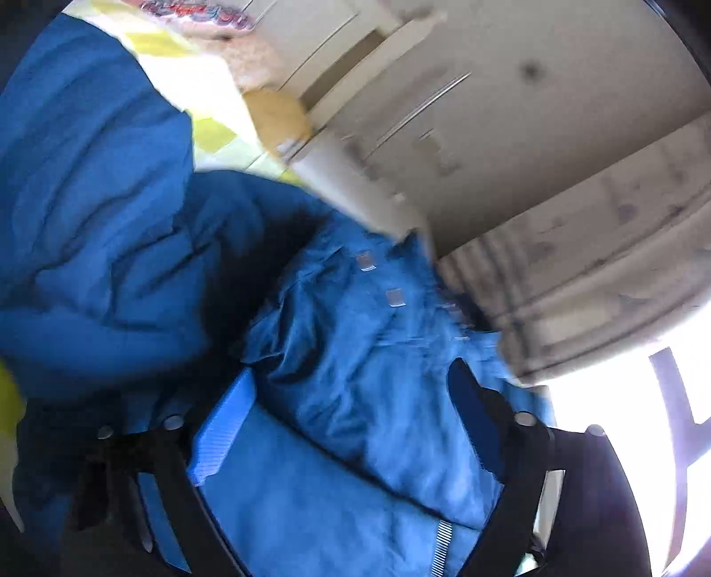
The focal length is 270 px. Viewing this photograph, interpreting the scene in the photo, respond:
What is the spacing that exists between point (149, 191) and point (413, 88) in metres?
0.856

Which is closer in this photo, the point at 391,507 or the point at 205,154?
the point at 391,507

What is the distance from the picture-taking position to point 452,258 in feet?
2.662

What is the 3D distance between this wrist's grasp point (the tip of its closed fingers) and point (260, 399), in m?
0.049

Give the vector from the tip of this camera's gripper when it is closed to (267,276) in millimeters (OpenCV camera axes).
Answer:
(-47, -44, 7)

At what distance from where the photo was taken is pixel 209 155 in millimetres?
160

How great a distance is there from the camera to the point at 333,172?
0.611 m

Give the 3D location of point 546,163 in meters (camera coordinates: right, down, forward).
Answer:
(0.690, -0.480, 0.750)

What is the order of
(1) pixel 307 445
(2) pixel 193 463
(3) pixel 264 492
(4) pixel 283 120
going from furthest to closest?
(4) pixel 283 120
(1) pixel 307 445
(3) pixel 264 492
(2) pixel 193 463

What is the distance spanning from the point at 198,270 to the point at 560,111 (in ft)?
3.597

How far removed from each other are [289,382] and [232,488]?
5.4 centimetres

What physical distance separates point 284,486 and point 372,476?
5.4cm

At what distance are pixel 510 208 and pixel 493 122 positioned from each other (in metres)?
0.353

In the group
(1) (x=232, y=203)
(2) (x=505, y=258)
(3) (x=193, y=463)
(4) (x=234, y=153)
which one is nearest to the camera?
(3) (x=193, y=463)

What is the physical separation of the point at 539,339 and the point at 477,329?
0.410 metres

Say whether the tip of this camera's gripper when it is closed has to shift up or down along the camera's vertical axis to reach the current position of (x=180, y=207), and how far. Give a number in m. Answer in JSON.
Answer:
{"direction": "up", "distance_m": 0.077}

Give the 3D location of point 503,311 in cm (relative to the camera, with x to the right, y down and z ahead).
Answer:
(40.8, 4.9, 69.9)

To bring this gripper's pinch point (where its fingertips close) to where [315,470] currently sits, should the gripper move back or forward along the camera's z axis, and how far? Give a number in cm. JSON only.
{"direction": "back", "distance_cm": 2.3}

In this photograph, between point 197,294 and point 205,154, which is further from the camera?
point 205,154

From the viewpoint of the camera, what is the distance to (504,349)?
660 millimetres

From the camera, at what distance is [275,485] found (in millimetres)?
90

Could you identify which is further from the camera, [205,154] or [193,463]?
[205,154]

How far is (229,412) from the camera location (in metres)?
0.080

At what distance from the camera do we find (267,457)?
0.095 metres

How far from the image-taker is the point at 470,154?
799 mm

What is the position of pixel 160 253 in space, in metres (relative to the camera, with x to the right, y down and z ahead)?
(-0.082, -0.017, 0.092)

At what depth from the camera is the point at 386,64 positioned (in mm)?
588
